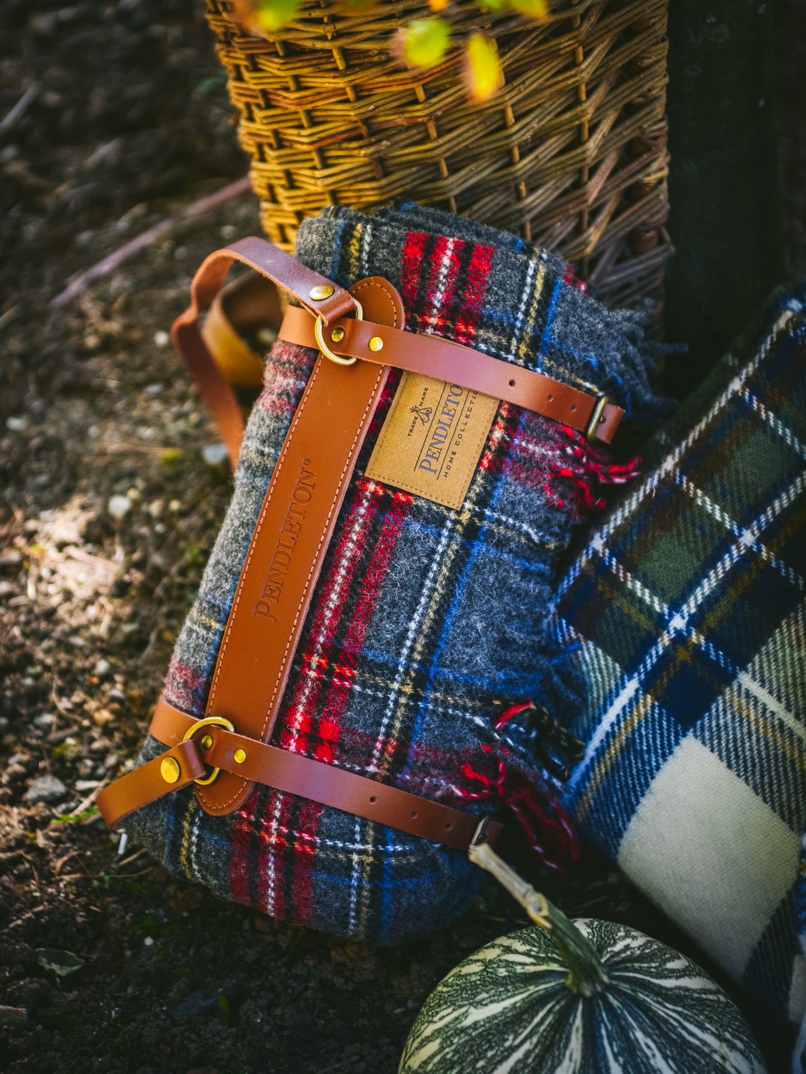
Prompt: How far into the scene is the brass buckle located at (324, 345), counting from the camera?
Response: 56.8 cm

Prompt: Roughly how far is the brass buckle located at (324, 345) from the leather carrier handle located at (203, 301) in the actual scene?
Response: 16.3 cm

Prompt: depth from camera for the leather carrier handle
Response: 69.8 cm

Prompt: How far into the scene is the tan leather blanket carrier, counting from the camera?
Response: 56.3 cm

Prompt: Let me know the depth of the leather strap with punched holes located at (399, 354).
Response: 56.2 cm

